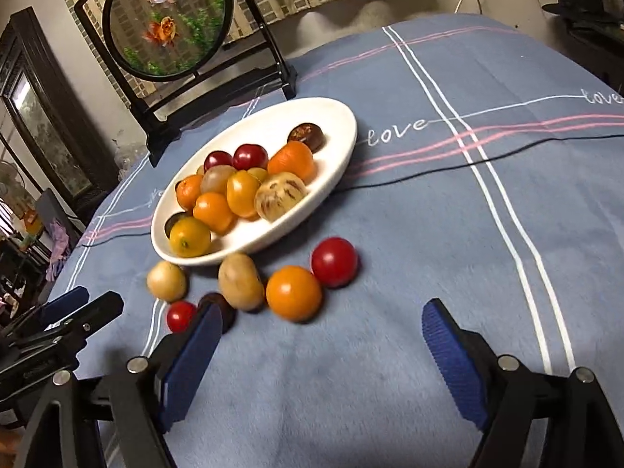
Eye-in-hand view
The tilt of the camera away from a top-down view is 47 deg.
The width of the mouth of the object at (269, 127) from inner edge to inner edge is 25 centimeters.
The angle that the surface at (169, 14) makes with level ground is 90 deg.
